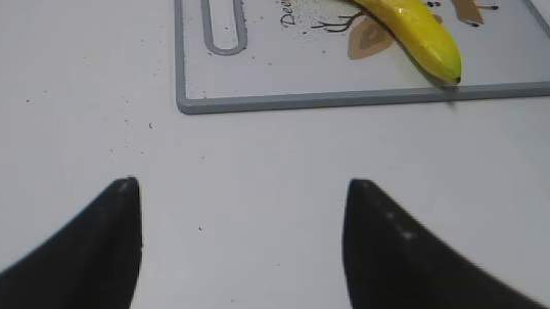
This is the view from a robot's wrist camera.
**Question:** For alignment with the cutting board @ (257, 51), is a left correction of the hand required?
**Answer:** No.

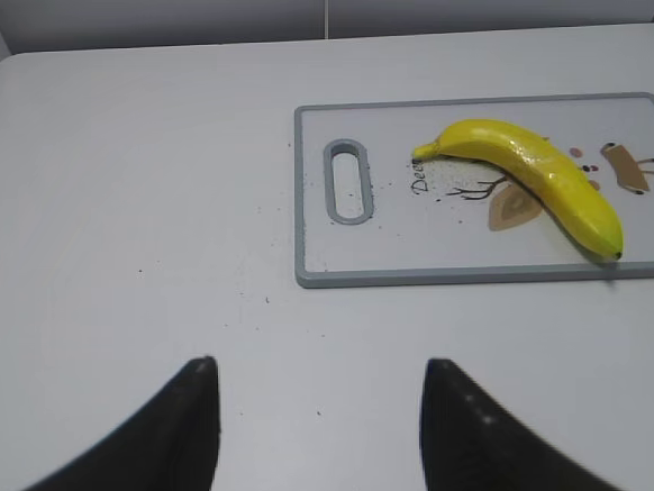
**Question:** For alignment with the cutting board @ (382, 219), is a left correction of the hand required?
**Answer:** No.

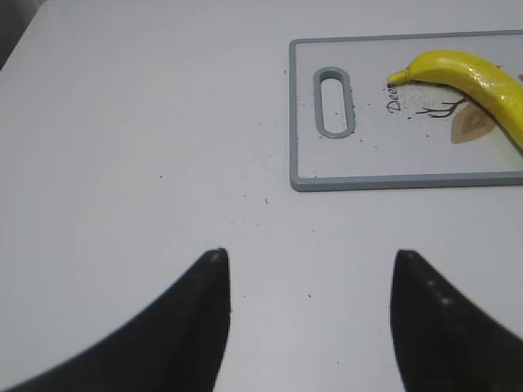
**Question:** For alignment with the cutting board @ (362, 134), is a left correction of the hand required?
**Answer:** No.

